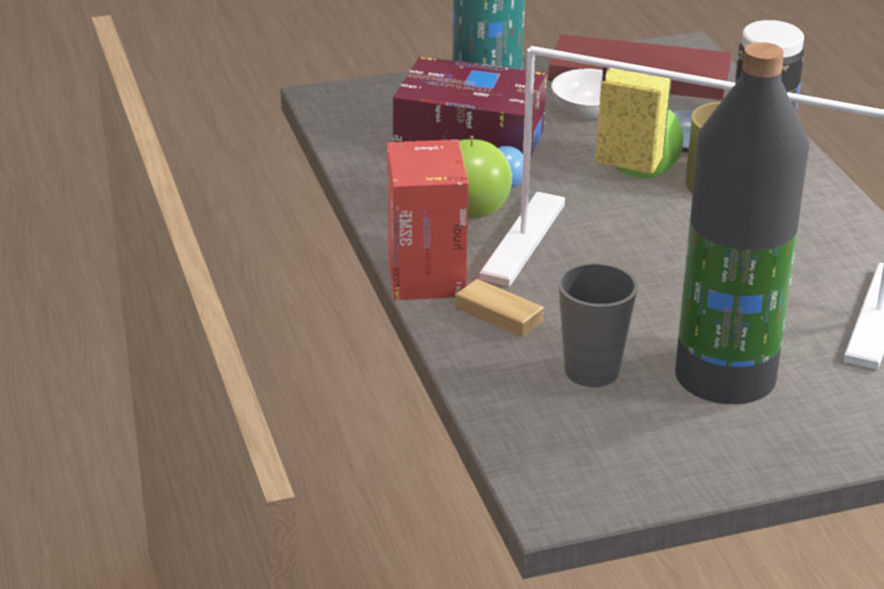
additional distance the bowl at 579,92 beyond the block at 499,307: 0.37 meters
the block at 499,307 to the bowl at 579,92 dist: 0.45 meters
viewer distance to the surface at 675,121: 1.83 meters
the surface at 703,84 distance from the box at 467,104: 0.33 meters
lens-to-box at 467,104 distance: 1.84 meters
